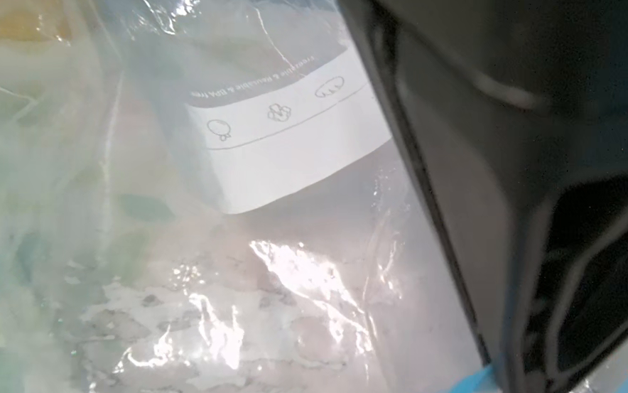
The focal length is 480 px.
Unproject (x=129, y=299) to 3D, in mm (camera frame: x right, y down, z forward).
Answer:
(-68, 39, 203)

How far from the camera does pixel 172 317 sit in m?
0.200

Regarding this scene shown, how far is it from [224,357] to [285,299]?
36 mm

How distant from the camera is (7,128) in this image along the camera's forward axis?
0.879 feet

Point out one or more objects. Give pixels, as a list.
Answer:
- clear zip-top bag (181, 227)

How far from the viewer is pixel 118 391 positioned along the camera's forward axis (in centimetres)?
17.5

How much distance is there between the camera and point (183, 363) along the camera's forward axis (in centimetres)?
18.5

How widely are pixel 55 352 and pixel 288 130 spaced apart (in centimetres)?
11.3

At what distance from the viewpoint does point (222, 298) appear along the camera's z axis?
0.686ft

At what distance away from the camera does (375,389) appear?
0.185 meters

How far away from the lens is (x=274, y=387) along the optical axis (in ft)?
0.594

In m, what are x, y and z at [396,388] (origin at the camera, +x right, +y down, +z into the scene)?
(0.034, 0.073, 0.186)

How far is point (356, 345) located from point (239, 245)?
70 millimetres

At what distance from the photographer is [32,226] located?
0.224 metres
